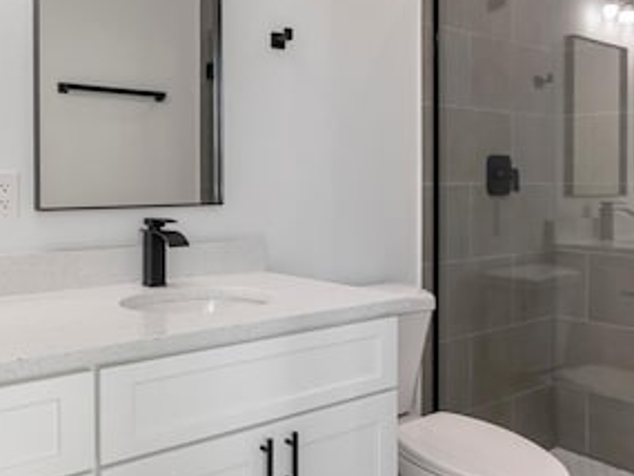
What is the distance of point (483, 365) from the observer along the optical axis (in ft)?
8.40

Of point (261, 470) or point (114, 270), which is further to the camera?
point (114, 270)

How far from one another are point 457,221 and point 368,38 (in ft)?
2.38

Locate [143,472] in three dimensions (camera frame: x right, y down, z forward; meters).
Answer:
(-0.31, 0.41, 1.18)

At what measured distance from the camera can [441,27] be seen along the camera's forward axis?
2484mm

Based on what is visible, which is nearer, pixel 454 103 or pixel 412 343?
pixel 412 343

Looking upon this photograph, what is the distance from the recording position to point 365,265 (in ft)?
7.63

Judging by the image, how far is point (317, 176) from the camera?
217 centimetres

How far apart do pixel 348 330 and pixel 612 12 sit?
137 cm

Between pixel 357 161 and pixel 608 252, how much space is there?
829 millimetres

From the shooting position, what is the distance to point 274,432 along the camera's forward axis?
1.38 meters

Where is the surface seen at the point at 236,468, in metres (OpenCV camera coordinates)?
(-0.16, 0.45, 1.33)

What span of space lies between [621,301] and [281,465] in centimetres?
138

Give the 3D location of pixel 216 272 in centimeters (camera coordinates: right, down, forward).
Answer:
(-29, 10, 190)

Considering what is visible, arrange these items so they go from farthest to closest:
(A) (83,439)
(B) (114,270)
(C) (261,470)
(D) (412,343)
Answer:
(D) (412,343)
(B) (114,270)
(C) (261,470)
(A) (83,439)

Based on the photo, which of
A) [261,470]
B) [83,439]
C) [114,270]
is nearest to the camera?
[83,439]

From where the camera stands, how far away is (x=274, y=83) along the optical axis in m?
2.04

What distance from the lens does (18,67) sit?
1.49 m

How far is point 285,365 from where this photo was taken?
1396 mm

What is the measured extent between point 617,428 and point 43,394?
197 centimetres

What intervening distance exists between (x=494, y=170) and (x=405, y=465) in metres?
1.09

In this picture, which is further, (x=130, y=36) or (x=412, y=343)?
(x=412, y=343)

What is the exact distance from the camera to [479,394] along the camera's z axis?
2564 millimetres
